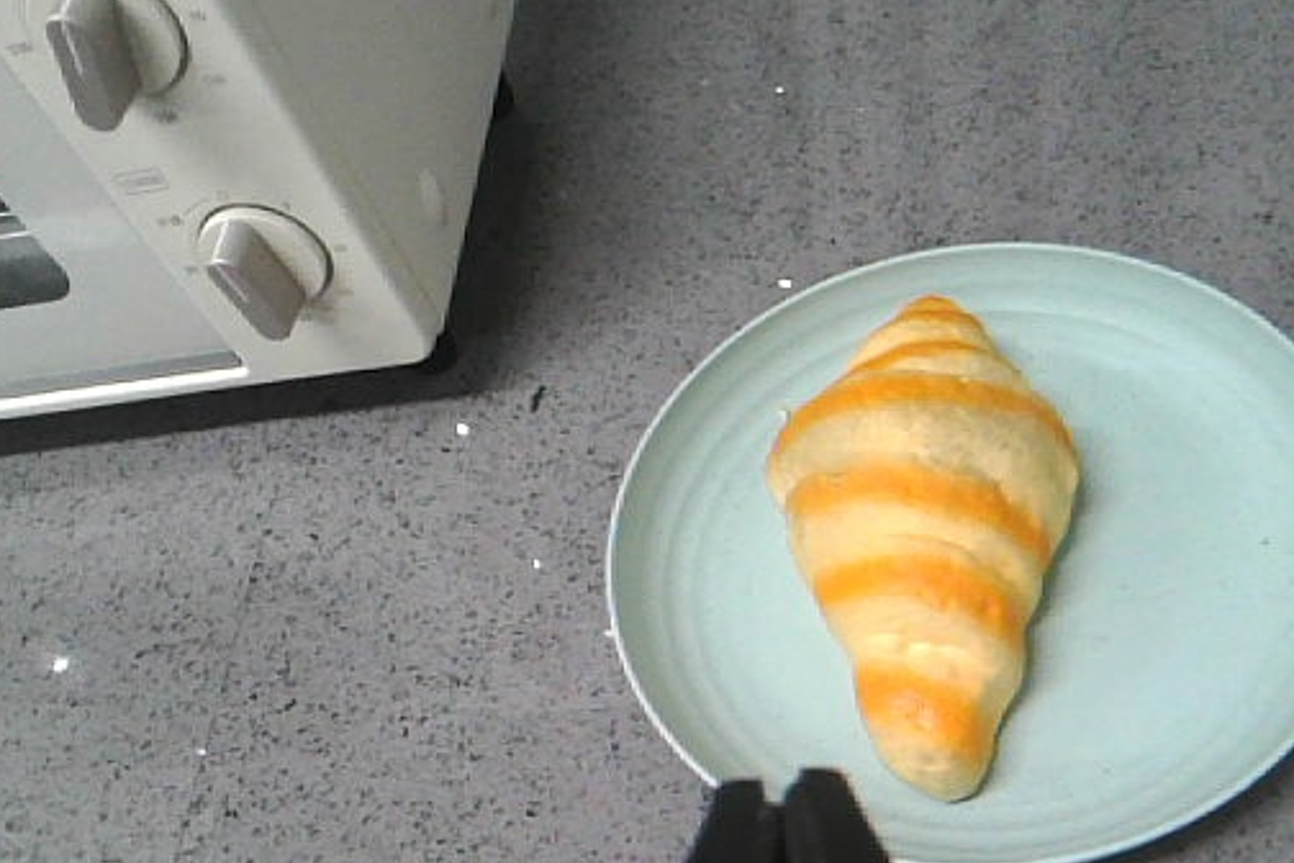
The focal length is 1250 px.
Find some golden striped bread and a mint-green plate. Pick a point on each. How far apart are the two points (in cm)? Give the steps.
Golden striped bread: pixel (925, 476), depth ≈ 31.7 cm
Mint-green plate: pixel (1200, 630), depth ≈ 32.5 cm
Gap in the image plane ≈ 8.2 cm
Depth gap = 32.5 - 31.7 = 0.8 cm
Straight-line distance = √(gap in the image plane² + depth gap²) = √(8.2² + 0.8²) = 8.2 cm
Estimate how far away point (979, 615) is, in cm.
30.4
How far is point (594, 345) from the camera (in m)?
0.44
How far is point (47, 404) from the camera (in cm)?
42.5
